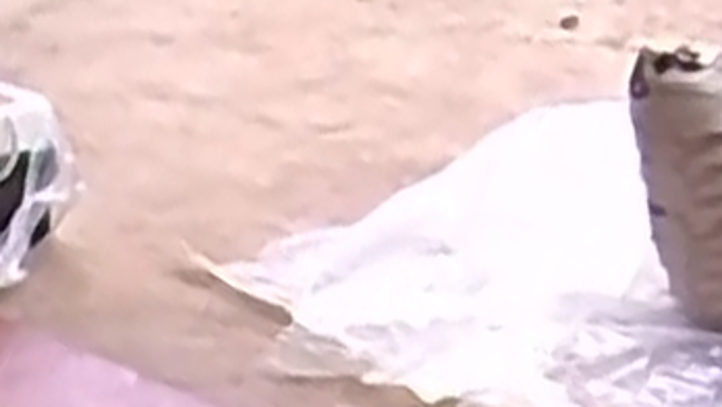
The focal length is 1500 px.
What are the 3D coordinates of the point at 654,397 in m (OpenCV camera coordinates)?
(0.305, 0.201, 1.548)

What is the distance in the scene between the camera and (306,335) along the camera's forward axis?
1.548 meters

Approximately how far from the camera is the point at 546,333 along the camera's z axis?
161.8 cm

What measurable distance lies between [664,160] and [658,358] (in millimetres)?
221

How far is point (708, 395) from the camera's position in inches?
62.03

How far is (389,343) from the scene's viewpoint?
153.6 cm

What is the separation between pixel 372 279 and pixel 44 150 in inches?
15.83

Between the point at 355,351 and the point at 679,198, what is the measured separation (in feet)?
1.363

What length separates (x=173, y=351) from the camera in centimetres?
158.0

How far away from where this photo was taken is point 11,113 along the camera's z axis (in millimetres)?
1691

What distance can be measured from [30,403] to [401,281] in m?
0.445

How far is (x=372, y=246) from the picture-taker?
1695 millimetres

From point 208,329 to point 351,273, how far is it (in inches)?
6.76

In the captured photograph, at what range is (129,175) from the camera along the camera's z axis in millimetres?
2032

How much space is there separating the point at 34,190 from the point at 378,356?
0.470 m

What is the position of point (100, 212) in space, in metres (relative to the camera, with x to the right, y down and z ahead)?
(-0.322, 0.012, 1.861)

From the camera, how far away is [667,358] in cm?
161.8

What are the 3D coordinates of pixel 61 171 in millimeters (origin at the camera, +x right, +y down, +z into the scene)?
(-346, -37, 1740)
